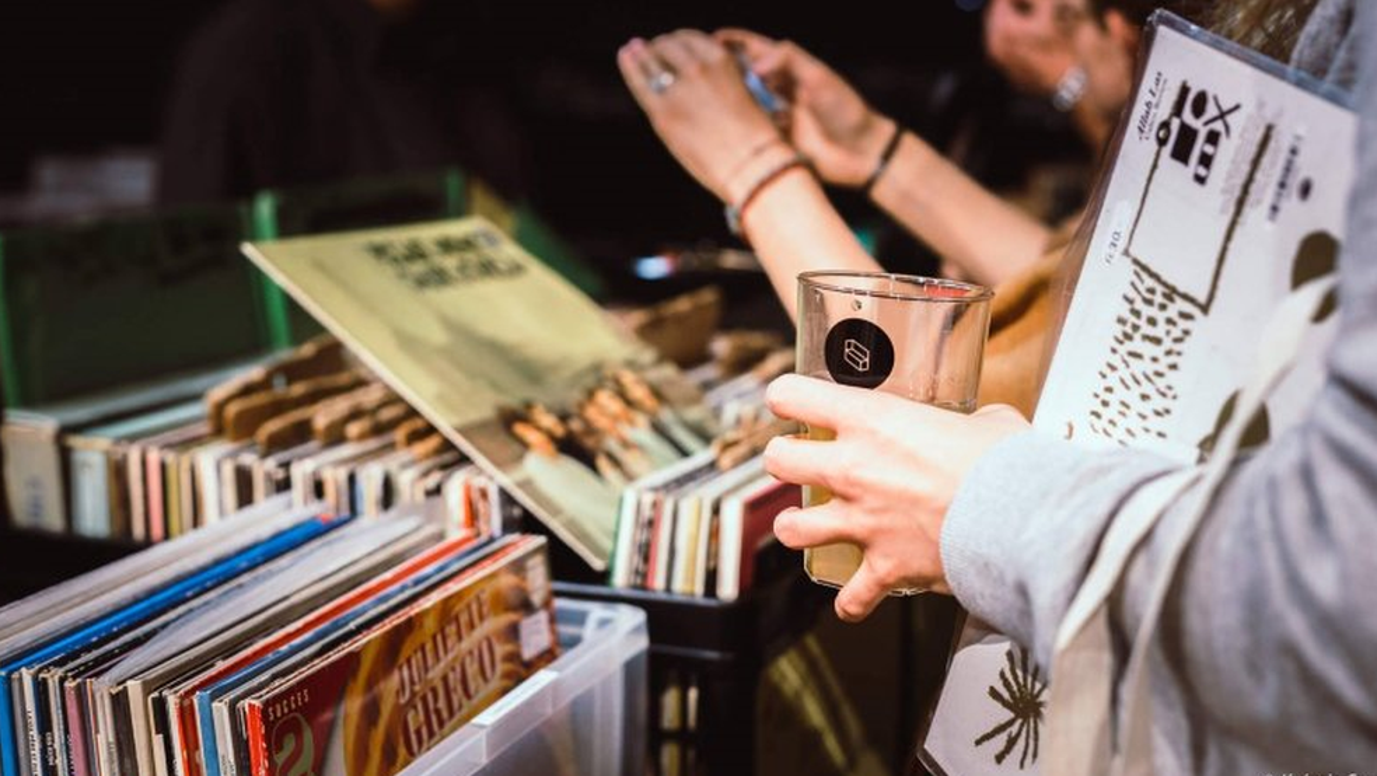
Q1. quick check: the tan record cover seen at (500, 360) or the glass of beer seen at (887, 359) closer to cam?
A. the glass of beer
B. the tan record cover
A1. A

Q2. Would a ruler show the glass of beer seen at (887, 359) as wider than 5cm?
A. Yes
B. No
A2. A

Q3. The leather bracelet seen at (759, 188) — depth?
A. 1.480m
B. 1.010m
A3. B

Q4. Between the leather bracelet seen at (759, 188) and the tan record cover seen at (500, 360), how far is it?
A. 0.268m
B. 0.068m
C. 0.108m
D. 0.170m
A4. A

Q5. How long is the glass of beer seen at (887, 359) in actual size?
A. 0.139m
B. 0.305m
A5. A

